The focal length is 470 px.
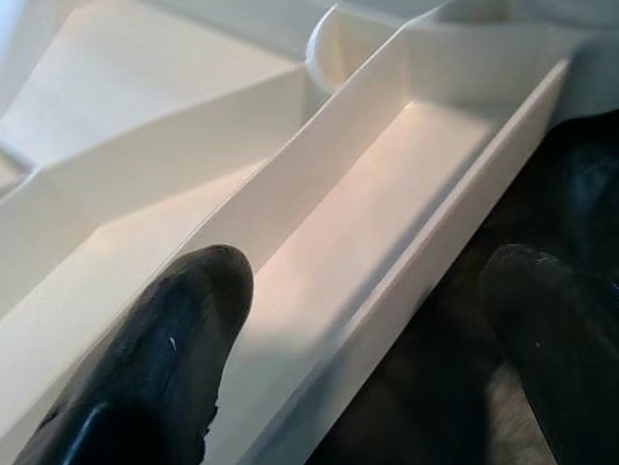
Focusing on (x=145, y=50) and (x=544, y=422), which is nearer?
(x=544, y=422)

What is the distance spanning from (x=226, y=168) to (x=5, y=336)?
8.6 cm

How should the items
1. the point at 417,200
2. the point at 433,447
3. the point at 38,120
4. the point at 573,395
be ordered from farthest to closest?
the point at 38,120 → the point at 417,200 → the point at 433,447 → the point at 573,395

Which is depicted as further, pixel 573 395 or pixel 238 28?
pixel 238 28

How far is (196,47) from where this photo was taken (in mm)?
201

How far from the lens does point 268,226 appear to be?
0.138 meters

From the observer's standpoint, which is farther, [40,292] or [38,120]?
[38,120]

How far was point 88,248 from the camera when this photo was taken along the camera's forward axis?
0.508ft

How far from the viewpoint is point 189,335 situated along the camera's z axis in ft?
0.225

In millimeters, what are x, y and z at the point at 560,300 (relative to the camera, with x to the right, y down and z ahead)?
(40, 11, 72)

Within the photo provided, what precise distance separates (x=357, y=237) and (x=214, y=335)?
6.6 cm

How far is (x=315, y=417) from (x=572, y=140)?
12.2cm

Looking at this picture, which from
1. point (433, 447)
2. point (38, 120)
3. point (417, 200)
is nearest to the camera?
point (433, 447)

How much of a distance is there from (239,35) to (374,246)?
11.8cm

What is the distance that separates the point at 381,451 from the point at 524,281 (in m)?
0.055

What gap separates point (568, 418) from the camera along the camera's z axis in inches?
2.78

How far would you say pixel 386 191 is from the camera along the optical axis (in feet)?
0.478

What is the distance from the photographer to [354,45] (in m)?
0.170

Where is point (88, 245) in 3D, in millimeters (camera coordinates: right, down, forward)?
(-73, 4, 156)

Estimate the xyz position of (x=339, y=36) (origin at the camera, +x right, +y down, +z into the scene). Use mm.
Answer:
(11, -72, 170)

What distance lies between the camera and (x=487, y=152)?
0.114 metres

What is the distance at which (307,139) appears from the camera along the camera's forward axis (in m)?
0.140

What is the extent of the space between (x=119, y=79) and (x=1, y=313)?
107mm
